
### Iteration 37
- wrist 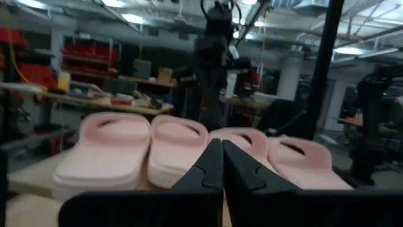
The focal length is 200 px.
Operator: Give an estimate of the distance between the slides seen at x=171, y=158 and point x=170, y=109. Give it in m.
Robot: Approximately 2.39 m.
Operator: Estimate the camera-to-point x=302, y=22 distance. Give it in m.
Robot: The depth is 4.92 m.
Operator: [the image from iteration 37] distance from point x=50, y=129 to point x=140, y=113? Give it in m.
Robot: Somewhere around 1.50 m.

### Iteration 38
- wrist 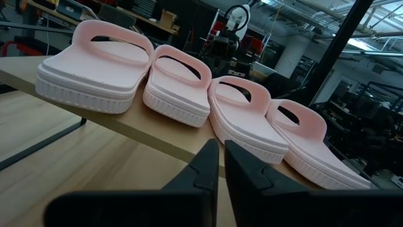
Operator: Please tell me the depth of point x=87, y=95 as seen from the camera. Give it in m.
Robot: Approximately 0.17 m.
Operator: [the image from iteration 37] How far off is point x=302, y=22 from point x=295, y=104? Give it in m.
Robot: It comes to 3.43 m.

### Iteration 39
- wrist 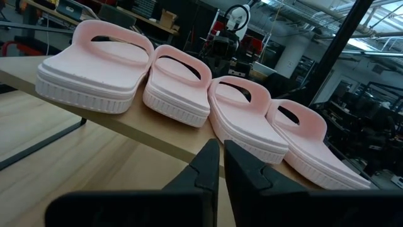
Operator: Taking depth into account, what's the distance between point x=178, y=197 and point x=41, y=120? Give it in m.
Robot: Looks like 0.41 m.
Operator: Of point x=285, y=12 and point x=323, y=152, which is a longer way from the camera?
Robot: Point x=285, y=12, I'd say.
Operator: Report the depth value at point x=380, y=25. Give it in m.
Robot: Estimated at 4.19 m.
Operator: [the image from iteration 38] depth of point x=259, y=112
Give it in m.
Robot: 0.33 m, roughly.
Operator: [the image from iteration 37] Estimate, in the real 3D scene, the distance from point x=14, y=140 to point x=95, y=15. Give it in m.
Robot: I get 3.71 m.
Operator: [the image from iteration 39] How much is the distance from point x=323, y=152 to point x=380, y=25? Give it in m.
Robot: About 5.60 m, straight-line.
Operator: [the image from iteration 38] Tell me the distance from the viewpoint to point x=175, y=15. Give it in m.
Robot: That's 5.14 m.
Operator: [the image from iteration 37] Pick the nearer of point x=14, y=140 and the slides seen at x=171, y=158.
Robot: Closer: the slides seen at x=171, y=158
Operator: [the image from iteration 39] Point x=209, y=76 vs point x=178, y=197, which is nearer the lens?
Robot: Point x=178, y=197, I think.
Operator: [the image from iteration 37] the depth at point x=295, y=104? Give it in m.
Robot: It's 2.53 m away.
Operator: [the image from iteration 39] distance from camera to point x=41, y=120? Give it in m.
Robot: Estimated at 0.34 m.
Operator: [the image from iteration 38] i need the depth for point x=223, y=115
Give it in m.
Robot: 0.24 m.
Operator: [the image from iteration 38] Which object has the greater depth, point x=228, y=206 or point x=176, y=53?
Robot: Point x=228, y=206.
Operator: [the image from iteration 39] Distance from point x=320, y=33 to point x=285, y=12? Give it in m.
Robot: 0.89 m or so.
